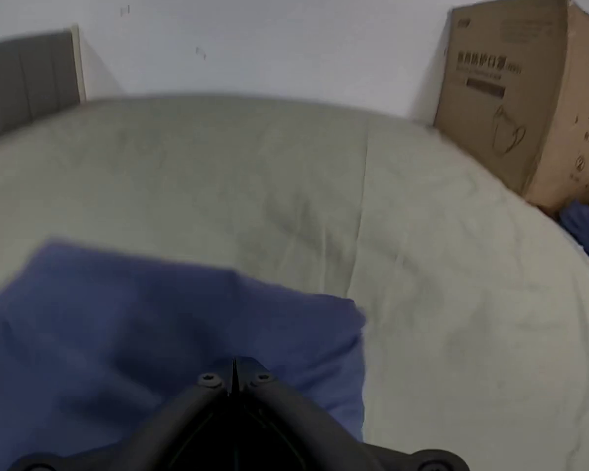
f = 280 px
How far away does point 37,125 sit from the point where this was shot? A rough figure will do.
About 21 in
Between point 236,195 and point 276,130, which is nearer the lens?
Point 236,195
What's the depth of point 73,192 in this frame? A rough figure will do.
About 10 in
Tell me the distance between the camera and point 437,380. A rough figure will do.
About 6 in
Range to point 399,156? A rough figure will do.
About 20 in
